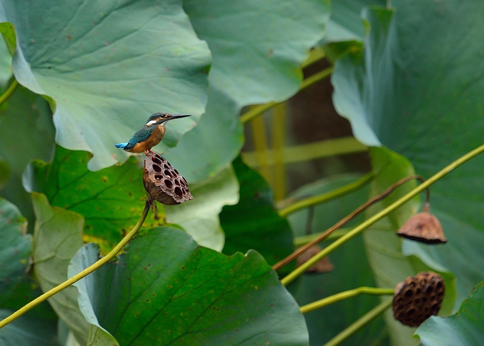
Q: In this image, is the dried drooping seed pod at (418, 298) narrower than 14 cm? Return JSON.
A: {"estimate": true}
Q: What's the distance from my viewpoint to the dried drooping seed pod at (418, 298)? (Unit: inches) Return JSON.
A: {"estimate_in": 57.1}
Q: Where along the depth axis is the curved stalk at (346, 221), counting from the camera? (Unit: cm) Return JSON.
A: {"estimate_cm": 160.4}
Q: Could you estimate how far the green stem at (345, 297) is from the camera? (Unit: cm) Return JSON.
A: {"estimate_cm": 152.3}
